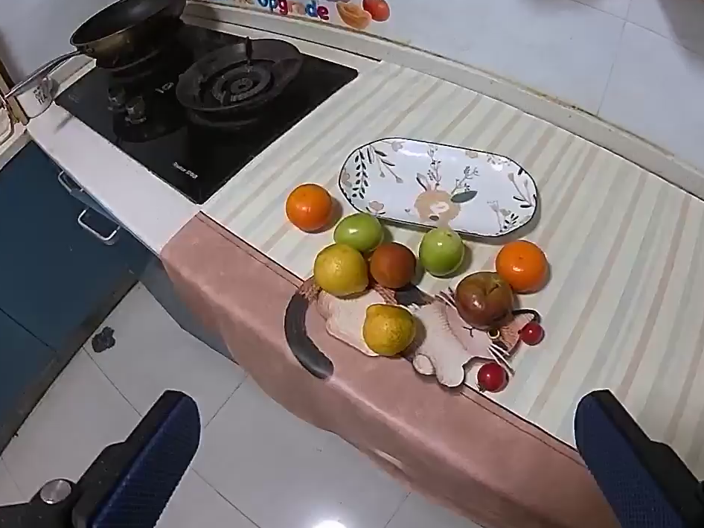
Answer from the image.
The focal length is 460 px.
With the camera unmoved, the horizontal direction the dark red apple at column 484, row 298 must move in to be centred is left.
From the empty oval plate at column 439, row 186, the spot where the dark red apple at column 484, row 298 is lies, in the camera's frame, 0.031m right, 0.148m down and 0.154m back.
